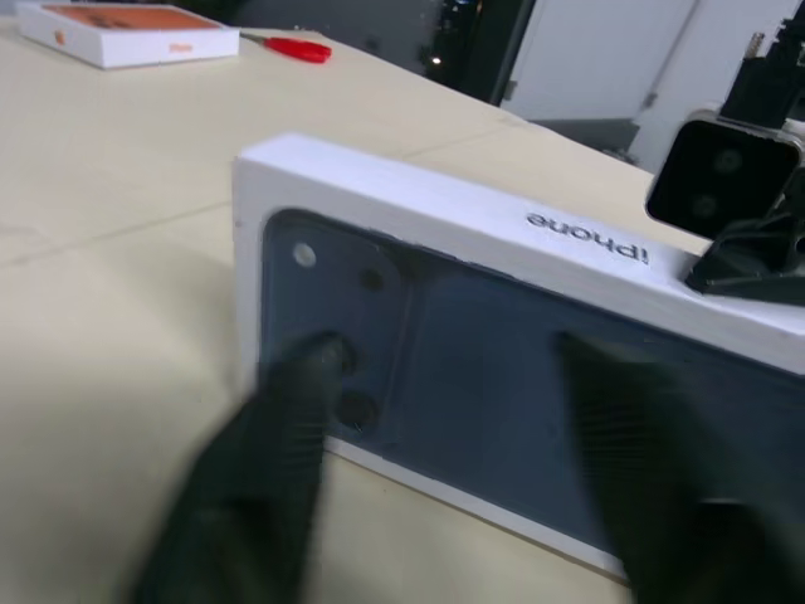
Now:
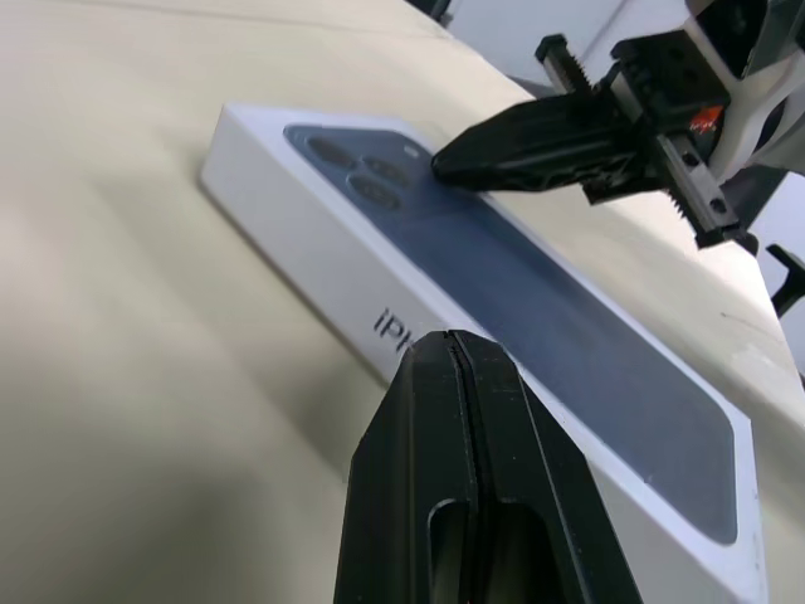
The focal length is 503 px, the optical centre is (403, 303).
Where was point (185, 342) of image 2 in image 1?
hidden
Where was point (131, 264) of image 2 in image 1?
hidden
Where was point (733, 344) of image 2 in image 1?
out of view
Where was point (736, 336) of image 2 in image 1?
out of view
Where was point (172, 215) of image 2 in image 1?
hidden
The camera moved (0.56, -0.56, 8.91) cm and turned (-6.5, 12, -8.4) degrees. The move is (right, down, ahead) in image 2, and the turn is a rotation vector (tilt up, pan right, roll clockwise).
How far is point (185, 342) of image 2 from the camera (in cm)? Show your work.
Match in image 1: hidden, so can't triangulate
Depth by eye ~ 11.5 cm
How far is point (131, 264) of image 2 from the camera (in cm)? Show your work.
Match in image 1: hidden, so can't triangulate
Depth by eye ~ 12.4 cm
